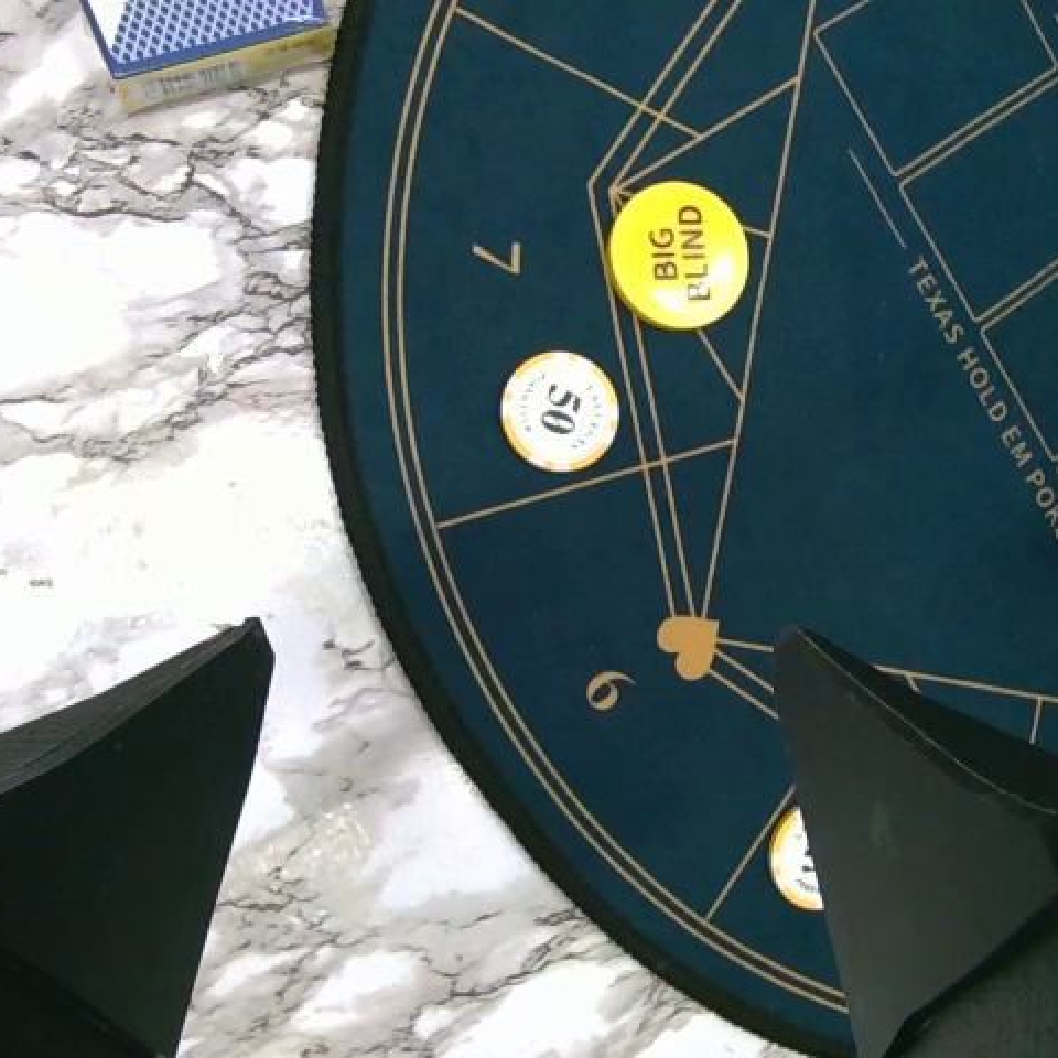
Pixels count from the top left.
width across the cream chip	0.040 m.
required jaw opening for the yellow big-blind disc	0.050 m.
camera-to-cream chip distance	0.291 m.
